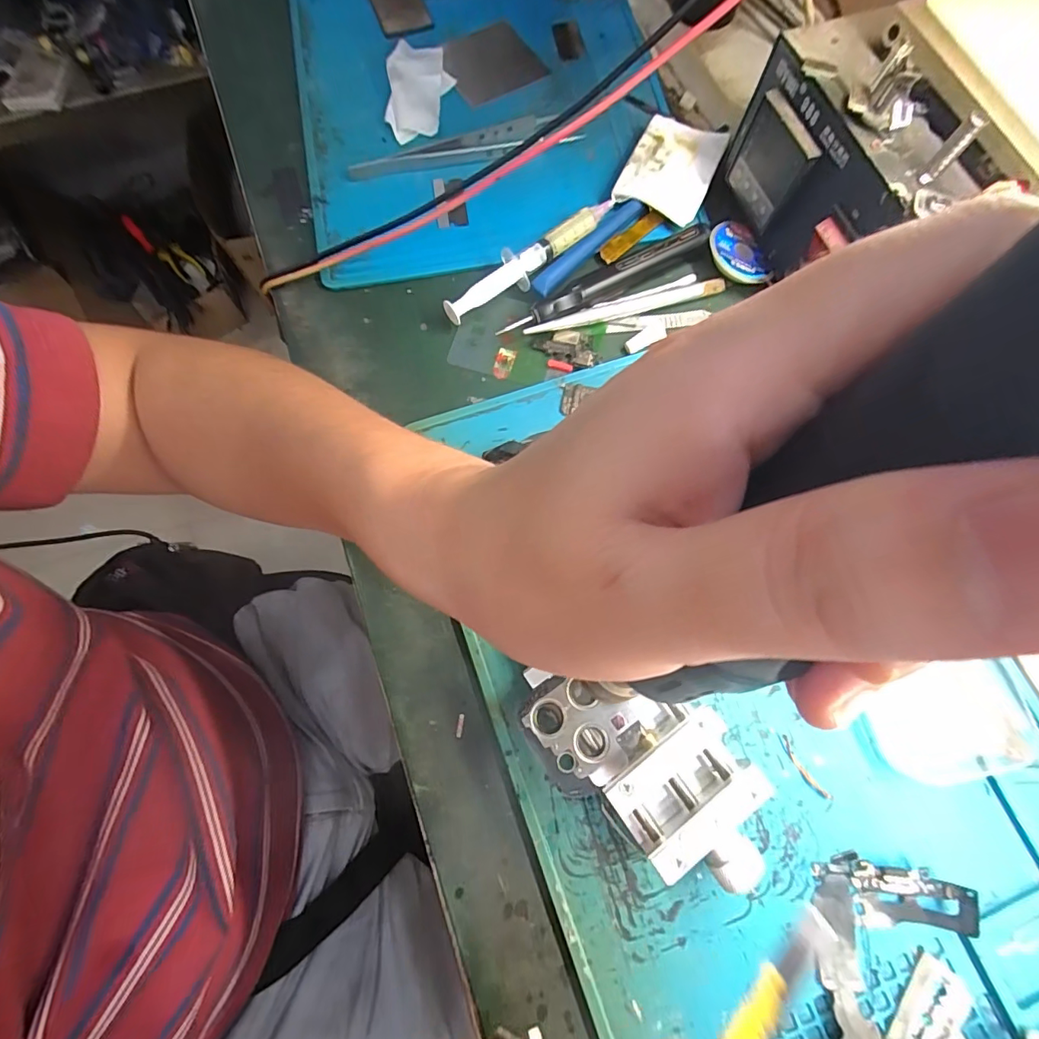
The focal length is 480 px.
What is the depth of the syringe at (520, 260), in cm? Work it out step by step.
Opposite edges: (447, 316), (613, 203)
Real size across the line of sight ≈ 12.2 cm
Size in pixels = √((613 - 447)² + (316 - 203)²) = 201 px
Distance from the camera = focal length · real size / size in pixels = 480 · 12.2 / 201 = 29.1 cm
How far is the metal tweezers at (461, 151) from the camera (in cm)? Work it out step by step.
Opposite edges: (346, 174), (551, 120)
Real size across the line of sight ≈ 13.8 cm
Size in pixels = √((551 - 346)² + (174 - 120)²) = 212 px
Distance from the camera = focal length · real size / size in pixels = 480 · 13.8 / 212 = 31.2 cm
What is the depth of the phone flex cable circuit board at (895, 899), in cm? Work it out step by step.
Opposite edges: (813, 876), (980, 919)
Real size across the line of sight ≈ 7.5 cm
Size in pixels = √((980 - 813)² + (919 - 876)²) = 172 px
Distance from the camera = focal length · real size / size in pixels = 480 · 7.5 / 172 = 20.9 cm
